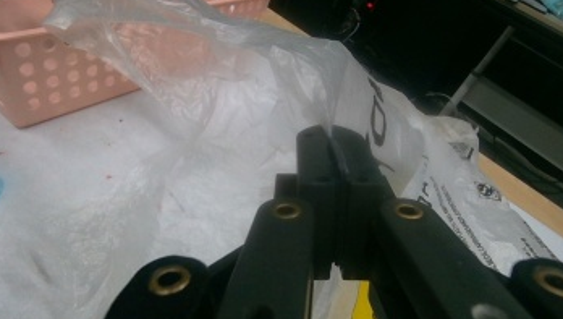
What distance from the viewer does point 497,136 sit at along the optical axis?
5.097 ft

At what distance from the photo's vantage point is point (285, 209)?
7.5 cm

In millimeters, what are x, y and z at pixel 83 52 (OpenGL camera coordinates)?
(-147, 79, -264)

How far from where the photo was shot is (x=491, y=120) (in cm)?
154.6

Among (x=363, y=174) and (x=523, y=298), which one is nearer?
(x=523, y=298)

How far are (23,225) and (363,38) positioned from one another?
1.85m

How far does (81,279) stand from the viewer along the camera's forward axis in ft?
0.70

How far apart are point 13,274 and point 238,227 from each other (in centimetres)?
13.3

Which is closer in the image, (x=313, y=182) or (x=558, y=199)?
(x=313, y=182)

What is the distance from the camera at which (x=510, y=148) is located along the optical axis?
5.049 feet

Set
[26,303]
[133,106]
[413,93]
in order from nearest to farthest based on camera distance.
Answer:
[26,303]
[133,106]
[413,93]

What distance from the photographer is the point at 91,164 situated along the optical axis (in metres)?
0.27

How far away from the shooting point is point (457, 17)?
58.03 inches

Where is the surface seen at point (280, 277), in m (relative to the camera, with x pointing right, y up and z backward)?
(0.000, -0.019, -0.056)

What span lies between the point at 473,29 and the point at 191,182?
1.57m

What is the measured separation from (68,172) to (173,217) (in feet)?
0.27

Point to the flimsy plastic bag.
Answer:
(224, 104)

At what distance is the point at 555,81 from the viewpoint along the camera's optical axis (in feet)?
4.34
